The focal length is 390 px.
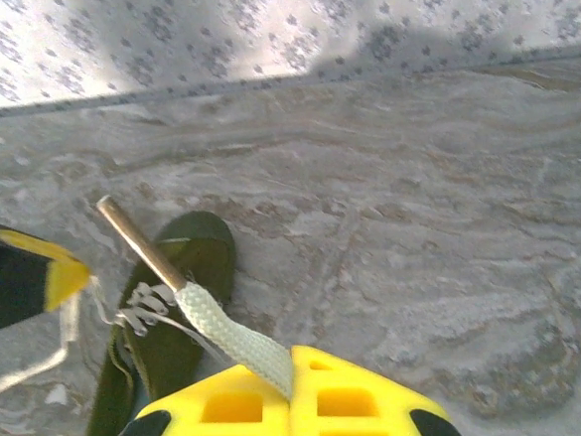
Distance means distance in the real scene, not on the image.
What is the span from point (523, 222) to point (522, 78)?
22.1cm

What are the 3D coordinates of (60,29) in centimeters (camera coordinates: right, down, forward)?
(-31.3, -25.6, 51.9)

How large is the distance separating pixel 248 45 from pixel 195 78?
0.101 metres

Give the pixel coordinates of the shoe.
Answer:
(180,311)

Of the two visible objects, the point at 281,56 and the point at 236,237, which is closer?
the point at 236,237

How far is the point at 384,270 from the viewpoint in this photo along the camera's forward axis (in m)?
0.371

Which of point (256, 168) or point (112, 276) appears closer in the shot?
point (112, 276)

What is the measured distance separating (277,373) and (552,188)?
0.424 meters

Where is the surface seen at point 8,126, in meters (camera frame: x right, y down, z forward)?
(-0.445, -0.144, 0.601)

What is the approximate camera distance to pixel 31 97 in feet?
2.013

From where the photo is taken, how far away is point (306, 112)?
51.3 cm

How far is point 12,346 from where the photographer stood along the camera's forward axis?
1.260 ft

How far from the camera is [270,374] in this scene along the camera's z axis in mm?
71

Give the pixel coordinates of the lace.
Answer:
(224, 331)

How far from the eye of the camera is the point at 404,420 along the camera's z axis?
60mm

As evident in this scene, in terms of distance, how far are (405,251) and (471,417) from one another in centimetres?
15.0

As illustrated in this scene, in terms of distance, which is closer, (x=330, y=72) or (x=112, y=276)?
(x=112, y=276)

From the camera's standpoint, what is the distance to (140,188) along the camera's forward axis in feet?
1.581

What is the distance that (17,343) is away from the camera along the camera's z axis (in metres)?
0.386
